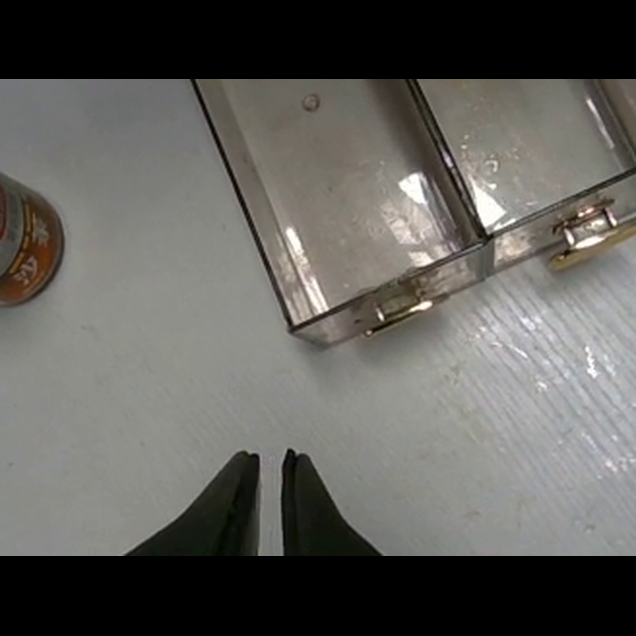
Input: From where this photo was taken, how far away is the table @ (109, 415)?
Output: Approx. 366 mm
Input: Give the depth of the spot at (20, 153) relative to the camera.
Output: Approx. 398 mm
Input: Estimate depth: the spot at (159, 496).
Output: Approx. 354 mm
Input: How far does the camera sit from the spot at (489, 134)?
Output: Approx. 349 mm
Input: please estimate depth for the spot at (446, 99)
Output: Approx. 356 mm
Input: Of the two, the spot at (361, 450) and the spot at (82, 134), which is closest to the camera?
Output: The spot at (361, 450)
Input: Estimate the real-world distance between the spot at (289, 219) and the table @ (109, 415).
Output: Approx. 128 mm
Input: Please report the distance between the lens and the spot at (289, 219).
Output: Approx. 362 mm
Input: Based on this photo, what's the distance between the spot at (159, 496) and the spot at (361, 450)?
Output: Approx. 99 mm
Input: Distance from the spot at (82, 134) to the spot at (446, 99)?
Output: Approx. 182 mm
